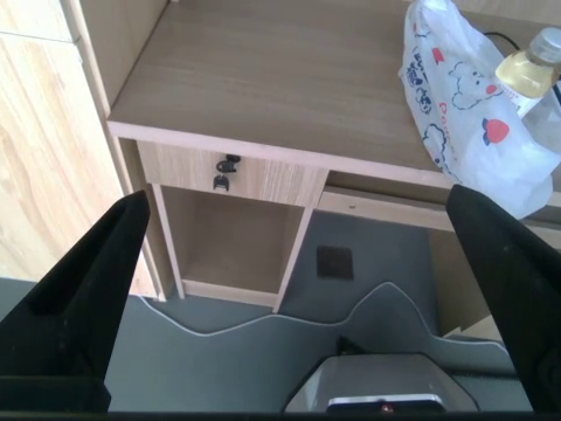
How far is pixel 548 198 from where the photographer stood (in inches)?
20.47

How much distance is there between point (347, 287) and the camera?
119.5cm

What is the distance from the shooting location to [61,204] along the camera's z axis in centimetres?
67.8

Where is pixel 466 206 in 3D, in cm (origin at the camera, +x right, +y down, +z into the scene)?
(5.8, -0.1, 12.1)

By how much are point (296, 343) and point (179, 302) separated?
35.7 centimetres

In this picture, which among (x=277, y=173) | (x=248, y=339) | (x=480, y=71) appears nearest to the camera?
(x=480, y=71)

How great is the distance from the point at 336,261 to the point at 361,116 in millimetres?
727

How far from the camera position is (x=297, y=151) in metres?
0.53

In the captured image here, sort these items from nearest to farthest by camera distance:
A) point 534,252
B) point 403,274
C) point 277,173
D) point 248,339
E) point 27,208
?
point 534,252 < point 277,173 < point 27,208 < point 248,339 < point 403,274

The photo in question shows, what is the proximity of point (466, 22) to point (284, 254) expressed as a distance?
61.0 centimetres

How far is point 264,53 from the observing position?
64.7cm

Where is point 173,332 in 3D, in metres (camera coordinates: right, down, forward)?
(-0.300, 0.343, 1.048)

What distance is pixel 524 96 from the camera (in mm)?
466

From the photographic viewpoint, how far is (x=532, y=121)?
547 mm

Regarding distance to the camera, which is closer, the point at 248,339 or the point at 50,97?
the point at 50,97

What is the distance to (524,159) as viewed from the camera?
0.43 m

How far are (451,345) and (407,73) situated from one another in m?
0.88

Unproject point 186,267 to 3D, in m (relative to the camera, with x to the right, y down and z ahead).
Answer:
(-0.253, 0.154, 1.013)

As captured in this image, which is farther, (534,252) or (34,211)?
(34,211)

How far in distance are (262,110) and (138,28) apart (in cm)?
23.1

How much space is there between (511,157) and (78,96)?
52.1cm

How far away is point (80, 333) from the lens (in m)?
0.08

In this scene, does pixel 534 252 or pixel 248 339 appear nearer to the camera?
pixel 534 252
